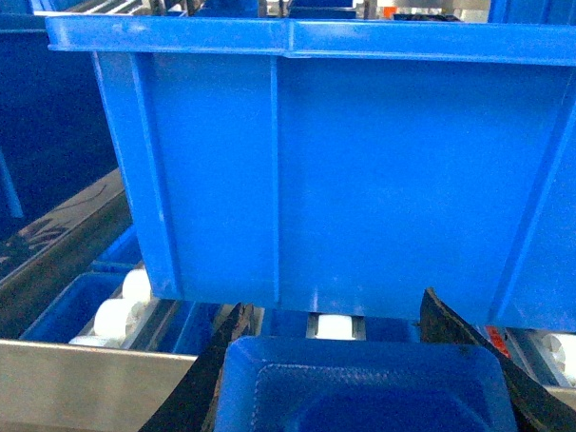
Question: From the camera, how far is the spot at pixel (462, 105) in centimeters? No need to be exact. Just the number.
Answer: 18

Question: Can you tell if the spot at pixel (537, 338) is more than 50 centimetres away from the camera? (yes/no)
Answer: No.

Question: Which sits further from the lens, the spot at pixel (496, 429) or the spot at pixel (392, 243)?
Answer: spot at pixel (392, 243)

Question: Camera distance of the spot at pixel (400, 46) in centimeters? No need to be exact. Just the number.
Answer: 16

Question: Quick one: depth of the spot at pixel (216, 431) in centimeters? No need to be exact. Just the number.
Answer: 6

Question: Length of the straight line joining the spot at pixel (400, 46) and the spot at pixel (462, 105) in centimeters? No need to be exact. Just the number.
Answer: 4

Question: If I'm looking through this camera, how far away is the spot at pixel (517, 90) in centimeters? No need to be exact. Just the number.
Answer: 17

